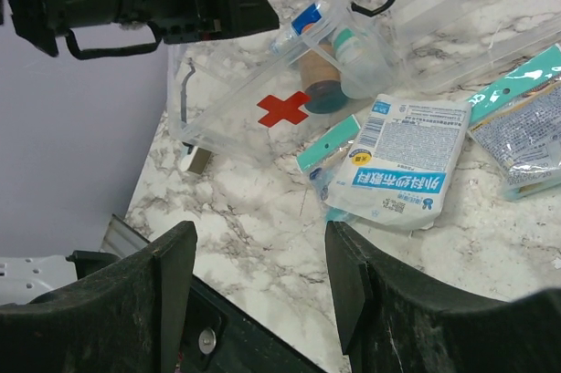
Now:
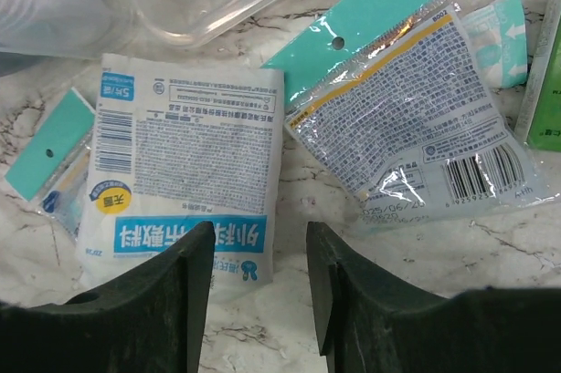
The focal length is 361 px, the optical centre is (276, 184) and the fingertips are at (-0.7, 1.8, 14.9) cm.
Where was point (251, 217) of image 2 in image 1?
[436, 173]
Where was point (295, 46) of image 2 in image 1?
[481, 93]
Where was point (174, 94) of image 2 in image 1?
[410, 112]
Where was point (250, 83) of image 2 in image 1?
[452, 107]
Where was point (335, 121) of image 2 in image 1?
[498, 125]
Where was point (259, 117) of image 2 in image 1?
[453, 123]
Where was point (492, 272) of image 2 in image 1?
out of view
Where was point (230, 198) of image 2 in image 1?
[426, 163]
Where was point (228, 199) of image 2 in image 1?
[425, 164]
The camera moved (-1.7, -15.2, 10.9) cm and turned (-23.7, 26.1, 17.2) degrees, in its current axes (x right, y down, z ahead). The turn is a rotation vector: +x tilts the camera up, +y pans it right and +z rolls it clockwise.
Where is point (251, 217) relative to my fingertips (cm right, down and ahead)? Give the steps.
Match in image 1: (436, 173)
Lens distortion: small
Corrected for the turn = (436, 173) rotated by (23.7, -26.1, -17.2) degrees = (236, -5)
Disparity in y = -5 - 217 = -222 px
Pixels from centre = -5 - 184 = -189 px
Depth = (focal length × move down - pixels from centre × move ahead) / disparity = (361 × (-15.2) - (-189) × 10.9) / (-222) = (-5487.2 - (-2060.1)) / (-222) = -3427.1 / (-222) = 15.4 cm
Right of the camera = (x - centre x) × depth / focal length = (251 - 276) × 15.4 / 361 = -1.1 cm
Down from the camera = (y - centre y) × depth / focal length = (217 - 184) × 15.4 / 361 = 1.4 cm
From the fingertips = (right, down, depth) - fingertips = (-1.1, 1.4, 15.4) - (-0.7, 1.8, 14.9) = (-0.4, -0.4, 0.5) cm
Would closing now pinch that exact spot? maybe
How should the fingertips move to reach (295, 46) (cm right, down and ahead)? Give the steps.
Match in image 1: (481, 93)
Lens distortion: small
Corrected for the turn = (481, 93) rotated by (23.7, -26.1, -17.2) degrees = (260, -112)
Disparity in y = -112 - 46 = -158 px
Pixels from centre = -112 - 184 = -296 px
Depth = (focal length × move down - pixels from centre × move ahead) / disparity = (361 × (-15.2) - (-296) × 10.9) / (-158) = (-5487.2 - (-3226.4)) / (-158) = -2260.8 / (-158) = 14.3 cm
Right of the camera = (x - centre x) × depth / focal length = (295 - 276) × 14.3 / 361 = 0.8 cm
Down from the camera = (y - centre y) × depth / focal length = (46 - 184) × 14.3 / 361 = -5.5 cm
From the fingertips = (right, down, depth) - fingertips = (0.8, -5.5, 14.3) - (-0.7, 1.8, 14.9) = (1.5, -7.3, -0.6) cm
Would closing now pinch that exact spot? no
